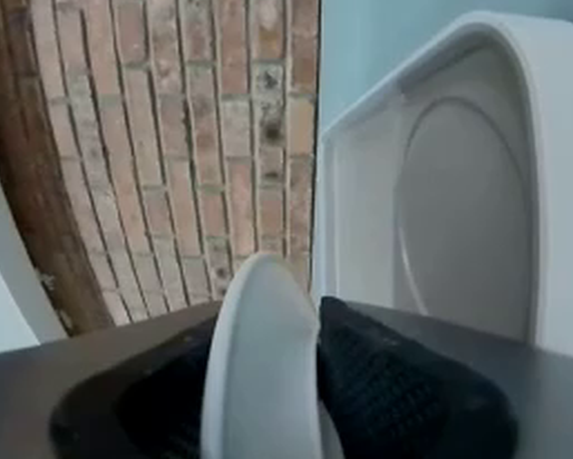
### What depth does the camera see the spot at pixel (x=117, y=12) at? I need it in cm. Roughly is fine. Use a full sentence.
The spot at pixel (x=117, y=12) sits 45 cm from the camera.

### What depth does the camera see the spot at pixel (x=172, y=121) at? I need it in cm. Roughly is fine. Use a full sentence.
The spot at pixel (x=172, y=121) sits 57 cm from the camera.

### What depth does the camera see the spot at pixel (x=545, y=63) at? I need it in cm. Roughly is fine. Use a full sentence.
The spot at pixel (x=545, y=63) sits 6 cm from the camera.

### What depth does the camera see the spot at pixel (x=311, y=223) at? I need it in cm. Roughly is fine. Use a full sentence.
The spot at pixel (x=311, y=223) sits 71 cm from the camera.

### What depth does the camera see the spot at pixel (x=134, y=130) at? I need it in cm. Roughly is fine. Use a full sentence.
The spot at pixel (x=134, y=130) sits 58 cm from the camera.

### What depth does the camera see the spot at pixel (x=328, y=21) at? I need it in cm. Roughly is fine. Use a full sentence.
The spot at pixel (x=328, y=21) sits 42 cm from the camera.

